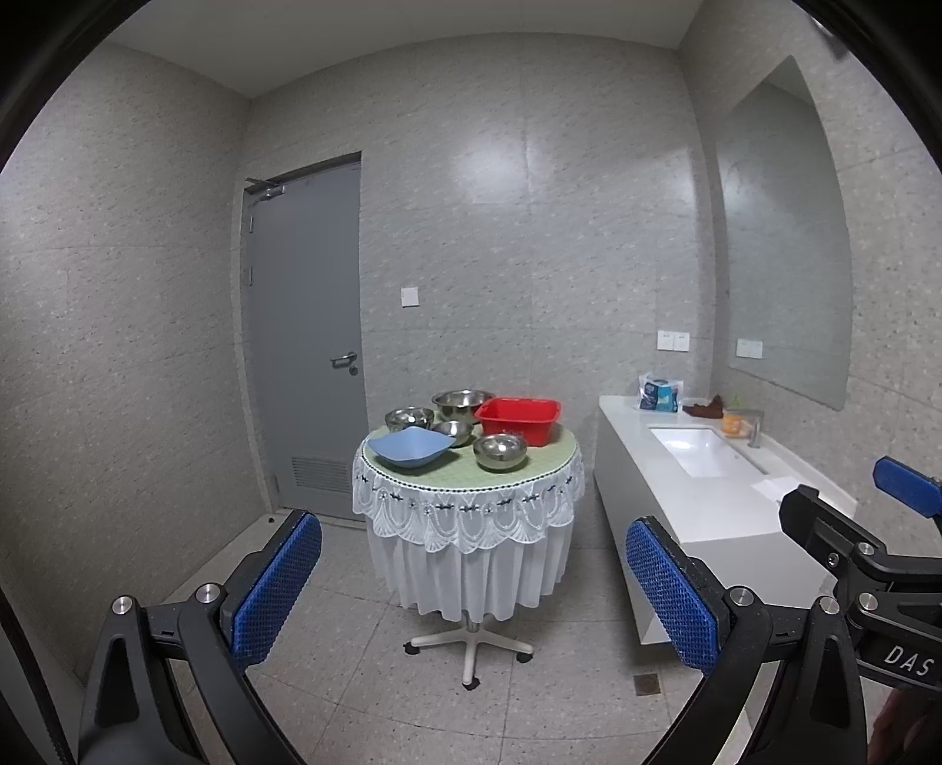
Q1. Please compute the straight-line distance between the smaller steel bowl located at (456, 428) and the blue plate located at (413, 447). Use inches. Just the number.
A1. 6

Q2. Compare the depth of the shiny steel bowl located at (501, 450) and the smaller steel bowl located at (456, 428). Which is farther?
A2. smaller steel bowl

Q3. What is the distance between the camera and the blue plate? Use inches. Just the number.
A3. 34

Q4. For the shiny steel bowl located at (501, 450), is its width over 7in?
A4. No.

